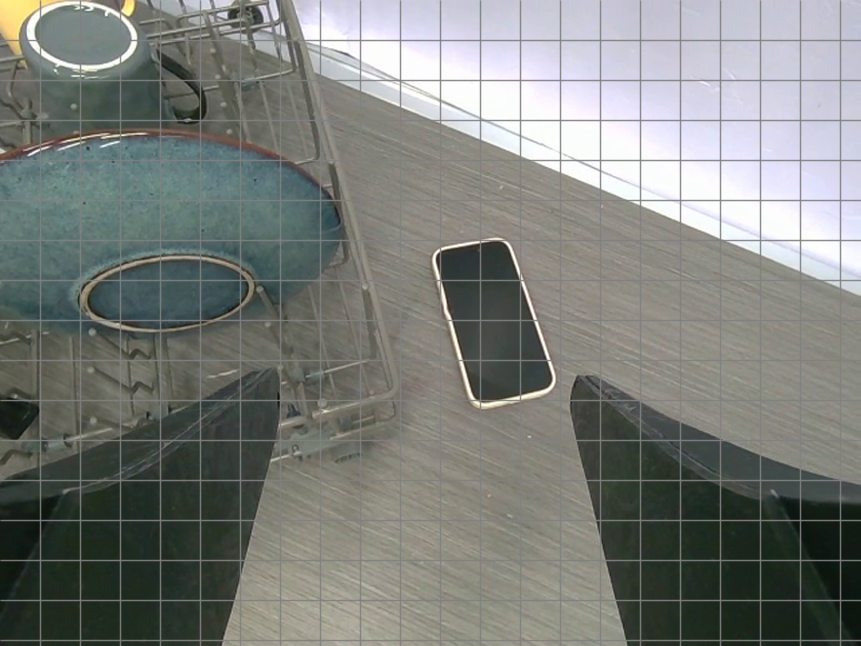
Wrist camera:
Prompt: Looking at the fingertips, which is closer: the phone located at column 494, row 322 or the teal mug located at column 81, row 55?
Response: It's the phone that's closer.

